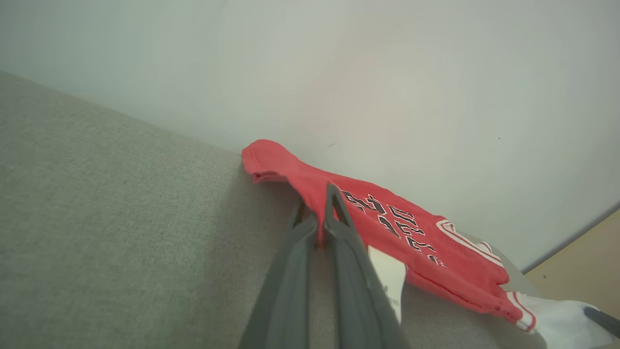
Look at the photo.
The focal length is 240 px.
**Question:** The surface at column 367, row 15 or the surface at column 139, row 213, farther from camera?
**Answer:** The surface at column 367, row 15

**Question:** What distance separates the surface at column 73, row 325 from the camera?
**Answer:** 92 mm

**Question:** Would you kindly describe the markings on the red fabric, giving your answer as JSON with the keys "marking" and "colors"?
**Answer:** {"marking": "bold lettering with lighter outlines, plus pale stripes near one end", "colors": ["black", "white"]}

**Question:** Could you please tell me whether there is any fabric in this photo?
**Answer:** Yes, there is fabric lying on the grey surface.

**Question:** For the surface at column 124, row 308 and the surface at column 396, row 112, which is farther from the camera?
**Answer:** The surface at column 396, row 112

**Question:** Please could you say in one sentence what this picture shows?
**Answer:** A gripper's dark, blurry fingers reach towards a crumpled red piece of fabric with lettering on it, which lies on a grey surface in front of a pale wall.

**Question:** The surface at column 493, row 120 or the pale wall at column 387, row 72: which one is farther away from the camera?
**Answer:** The surface at column 493, row 120

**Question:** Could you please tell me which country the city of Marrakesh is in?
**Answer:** Marrakesh is in Morocco.

